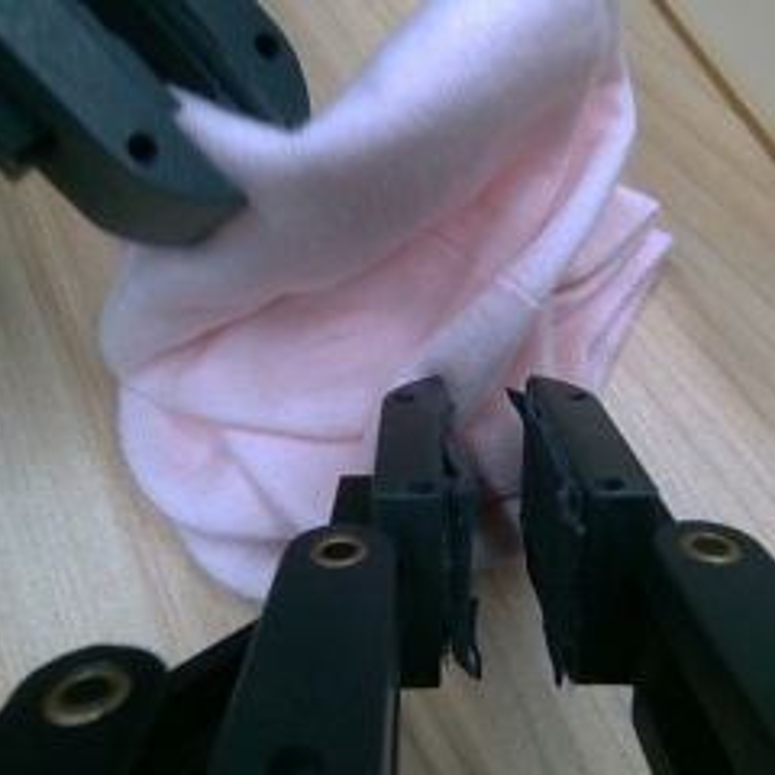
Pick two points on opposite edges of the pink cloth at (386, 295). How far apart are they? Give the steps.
Physical span ≈ 10.4 cm
Edges: (104, 352), (668, 239)
Apparent span = sqrt((668 - 104)^2 + (352 - 239)^2) = 575 px
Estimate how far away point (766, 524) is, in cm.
11.8
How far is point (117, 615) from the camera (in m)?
0.107
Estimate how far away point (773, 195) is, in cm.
15.0
